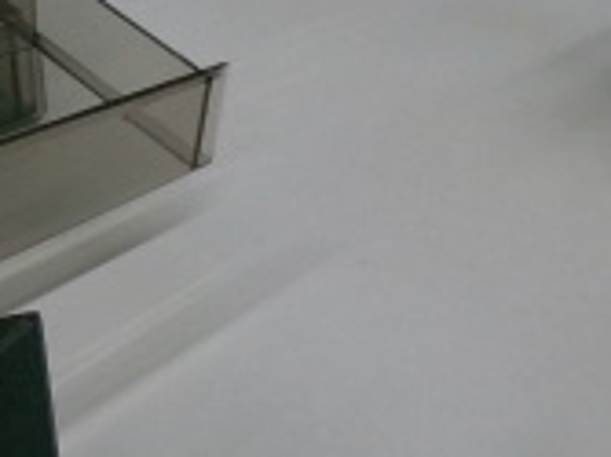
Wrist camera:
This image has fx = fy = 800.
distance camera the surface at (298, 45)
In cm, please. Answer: 34.9 cm
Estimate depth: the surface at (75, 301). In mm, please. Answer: 212 mm
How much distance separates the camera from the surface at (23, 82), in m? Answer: 0.251 m
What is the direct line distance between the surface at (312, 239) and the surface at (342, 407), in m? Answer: 0.066 m
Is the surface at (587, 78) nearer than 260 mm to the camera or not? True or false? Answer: false
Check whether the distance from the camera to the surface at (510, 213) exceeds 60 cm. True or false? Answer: false
